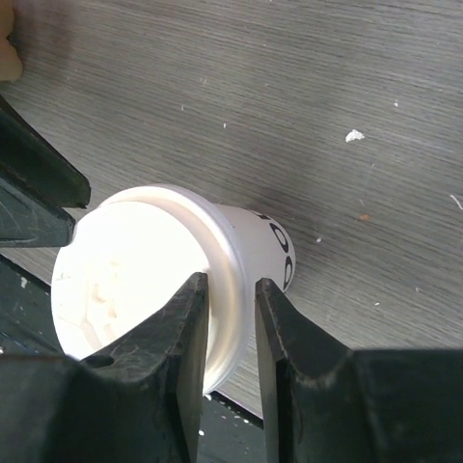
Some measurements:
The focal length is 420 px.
(1) Please say distance from gripper finger tip until the cup located at (x=155, y=235). A rough figure will do.
Solution: 0.03 meters in a straight line.
